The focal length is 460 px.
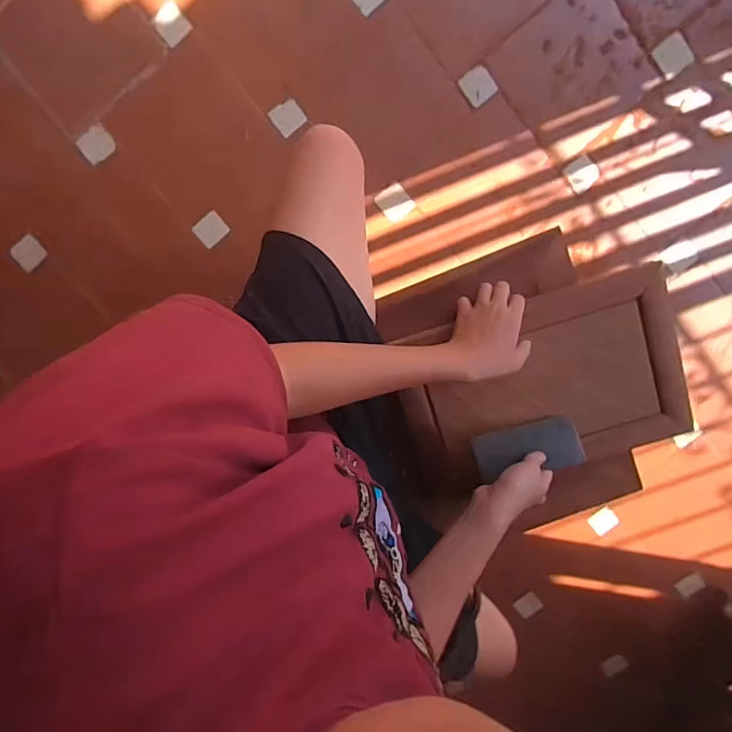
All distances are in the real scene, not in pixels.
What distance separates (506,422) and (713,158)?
0.971 metres

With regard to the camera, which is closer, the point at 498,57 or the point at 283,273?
the point at 283,273

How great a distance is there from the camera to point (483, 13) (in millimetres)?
992

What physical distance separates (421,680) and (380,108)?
1.140m

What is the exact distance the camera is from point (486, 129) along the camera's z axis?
103.9cm

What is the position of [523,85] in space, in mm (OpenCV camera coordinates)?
(355, -630, 1022)

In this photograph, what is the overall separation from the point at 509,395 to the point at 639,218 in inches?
28.92

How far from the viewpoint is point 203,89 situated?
1045 millimetres

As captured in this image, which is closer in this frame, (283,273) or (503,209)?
(283,273)

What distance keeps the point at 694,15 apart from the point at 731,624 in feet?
4.765

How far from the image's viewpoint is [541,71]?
1016 millimetres

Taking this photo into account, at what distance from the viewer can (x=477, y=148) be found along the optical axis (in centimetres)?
105.1

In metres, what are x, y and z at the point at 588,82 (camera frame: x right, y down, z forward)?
(0.505, -0.640, 1.025)

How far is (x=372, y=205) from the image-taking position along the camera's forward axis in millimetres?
1069

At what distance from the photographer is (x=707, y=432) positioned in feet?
3.994

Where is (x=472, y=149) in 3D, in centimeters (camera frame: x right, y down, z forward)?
(24.8, -50.0, 105.4)

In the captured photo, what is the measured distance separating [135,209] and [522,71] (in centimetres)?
94.9

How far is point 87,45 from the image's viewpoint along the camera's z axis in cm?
101.5

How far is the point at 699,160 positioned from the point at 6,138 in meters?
1.564

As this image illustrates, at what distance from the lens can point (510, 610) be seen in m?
1.265
